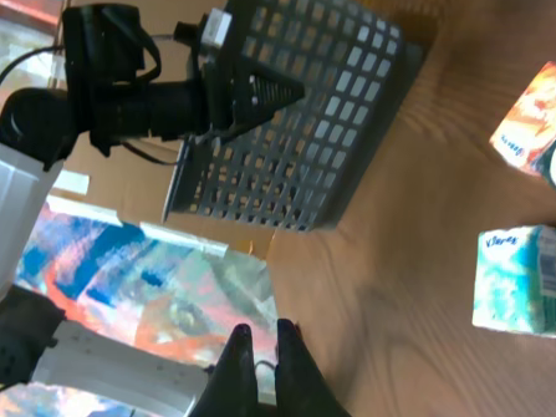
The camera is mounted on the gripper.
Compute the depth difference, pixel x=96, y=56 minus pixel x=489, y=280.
Behind pixel x=489, y=280, at a greater camera distance, sits pixel x=96, y=56, by 6.3 cm.
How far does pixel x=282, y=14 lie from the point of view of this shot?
Pixel x=282, y=14 lies at roughly 49.9 cm from the camera.
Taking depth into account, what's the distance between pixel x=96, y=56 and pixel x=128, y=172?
The distance from pixel x=96, y=56 to pixel x=128, y=172 is 62.7 cm.
